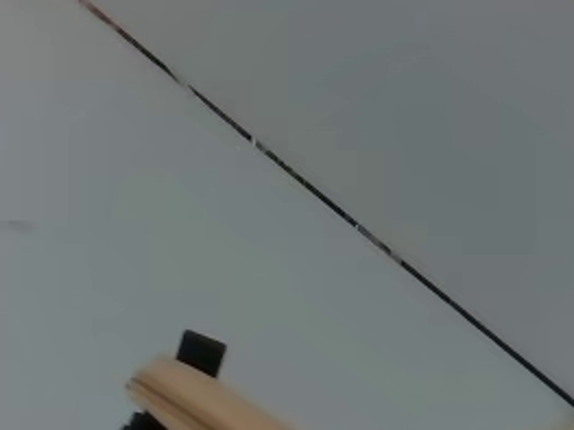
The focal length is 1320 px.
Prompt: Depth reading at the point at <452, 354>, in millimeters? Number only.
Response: 999

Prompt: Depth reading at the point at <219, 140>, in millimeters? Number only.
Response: 985

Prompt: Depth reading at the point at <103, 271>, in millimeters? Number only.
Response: 941

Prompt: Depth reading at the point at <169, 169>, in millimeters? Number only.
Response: 970

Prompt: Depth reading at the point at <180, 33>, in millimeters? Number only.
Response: 960

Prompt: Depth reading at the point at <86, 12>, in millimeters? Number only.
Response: 977

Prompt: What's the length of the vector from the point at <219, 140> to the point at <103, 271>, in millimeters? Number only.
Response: 132

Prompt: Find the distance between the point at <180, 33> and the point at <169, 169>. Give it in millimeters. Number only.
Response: 98

